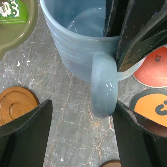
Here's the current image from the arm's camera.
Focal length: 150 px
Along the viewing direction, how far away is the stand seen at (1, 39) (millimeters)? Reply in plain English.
It's 342 mm away.
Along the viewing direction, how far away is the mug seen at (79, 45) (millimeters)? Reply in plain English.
It's 98 mm away.
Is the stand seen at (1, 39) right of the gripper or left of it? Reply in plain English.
Should be left.
